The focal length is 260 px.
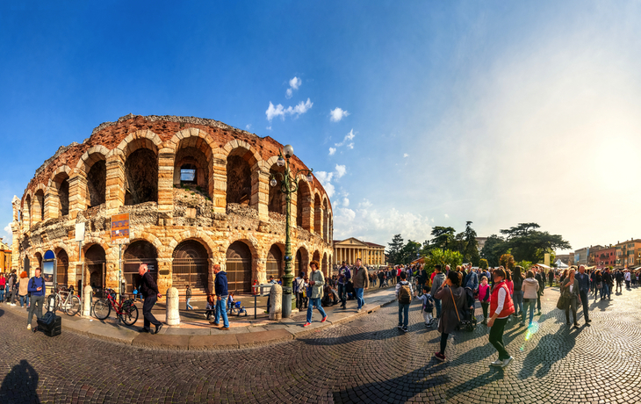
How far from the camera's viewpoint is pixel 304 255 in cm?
1912

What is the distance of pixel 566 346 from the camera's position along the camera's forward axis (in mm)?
5895

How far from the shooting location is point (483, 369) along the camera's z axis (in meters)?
4.52

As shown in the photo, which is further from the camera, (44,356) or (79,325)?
(79,325)

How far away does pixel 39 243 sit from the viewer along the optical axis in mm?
16891

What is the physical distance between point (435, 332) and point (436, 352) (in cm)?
220

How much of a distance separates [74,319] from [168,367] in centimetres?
632

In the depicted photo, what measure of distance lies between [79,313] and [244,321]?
6.13 m

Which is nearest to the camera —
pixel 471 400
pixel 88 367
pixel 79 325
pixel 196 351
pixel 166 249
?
pixel 471 400

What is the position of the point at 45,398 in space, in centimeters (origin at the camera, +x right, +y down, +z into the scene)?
(-394, 281, 371)

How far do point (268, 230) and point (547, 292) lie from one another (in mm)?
20385

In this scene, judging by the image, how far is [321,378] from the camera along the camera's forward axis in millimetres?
4320

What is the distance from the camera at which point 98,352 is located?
5500 mm

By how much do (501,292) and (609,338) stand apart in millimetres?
5049

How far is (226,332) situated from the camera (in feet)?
22.5

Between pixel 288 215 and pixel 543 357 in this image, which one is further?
pixel 288 215

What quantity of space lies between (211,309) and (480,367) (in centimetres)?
749

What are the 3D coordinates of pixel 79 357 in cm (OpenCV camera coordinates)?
(-480, 311, 518)

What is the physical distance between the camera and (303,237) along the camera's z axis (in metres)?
18.3

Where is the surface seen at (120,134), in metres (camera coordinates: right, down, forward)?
(-10.77, -3.62, 14.01)

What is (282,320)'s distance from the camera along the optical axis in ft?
26.8

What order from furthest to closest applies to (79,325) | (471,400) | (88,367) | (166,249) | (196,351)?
(166,249)
(79,325)
(196,351)
(88,367)
(471,400)

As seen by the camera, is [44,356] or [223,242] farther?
[223,242]
